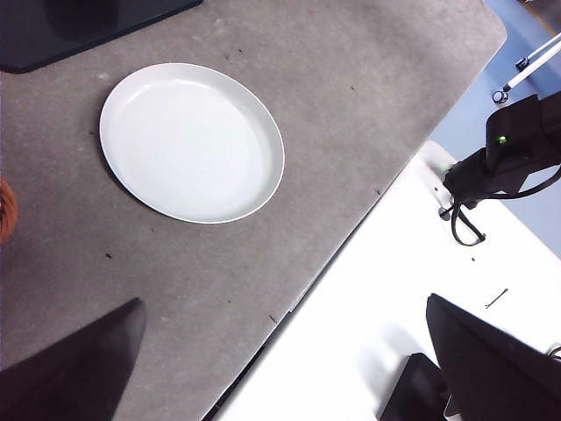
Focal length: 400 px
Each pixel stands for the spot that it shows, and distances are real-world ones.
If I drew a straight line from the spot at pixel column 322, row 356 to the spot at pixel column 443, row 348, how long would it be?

30.5 centimetres

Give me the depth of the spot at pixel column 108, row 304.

32.8 centimetres

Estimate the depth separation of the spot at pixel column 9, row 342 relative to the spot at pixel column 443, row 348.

18.2 centimetres

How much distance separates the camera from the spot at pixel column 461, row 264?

52.4 centimetres

